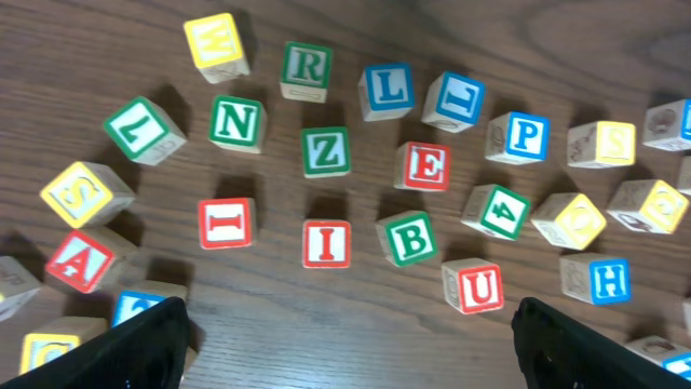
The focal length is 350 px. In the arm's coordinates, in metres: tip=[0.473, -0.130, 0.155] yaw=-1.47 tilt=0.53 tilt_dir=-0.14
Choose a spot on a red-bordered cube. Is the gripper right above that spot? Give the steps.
Red-bordered cube: pixel (325, 232)
Where the gripper would land: (318, 258)
Gap right in the image ≈ 0.004 m
Gap up in the image ≈ 0.017 m
Image right, in the arm's axes = (cos(yaw), sin(yaw)) = (cos(-1.47), sin(-1.47)) = (0.101, -0.995)
Image up, in the arm's axes = (-sin(yaw), cos(yaw)) = (0.995, 0.101)
Move = gap right × image right + gap up × image up = 0.004 × (0.101, -0.995) + 0.017 × (0.995, 0.101) = (0.017, -0.002) m
Goal = tip + move = (0.473, -0.130) + (0.017, -0.002) = (0.490, -0.132) m
Distance to move = √(0.017² + (-0.002)²) = 0.017 m
Lined up (within 0.02 m)? 0.017 < 0.02, so yes
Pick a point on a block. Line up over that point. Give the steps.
Block: pixel (87, 195)
Where the gripper would land: (318, 258)
Gap right in the image ≈ -0.139 m
Gap up in the image ≈ 0.038 m
Image right, in the arm's axes = (cos(yaw), sin(yaw)) = (cos(-1.47), sin(-1.47)) = (0.101, -0.995)
Image up, in the arm's axes = (-sin(yaw), cos(yaw)) = (0.995, 0.101)
Move = gap right × image right + gap up × image up = -0.139 × (0.101, -0.995) + 0.038 × (0.995, 0.101) = (0.024, 0.142) m
Goal = tip + move = (0.473, -0.130) + (0.024, 0.142) = (0.497, 0.012) m
Distance to move = √(0.024² + 0.142²) = 0.144 m
Lined up before the move (within 0.02 m)? 0.144 ≥ 0.02, so no
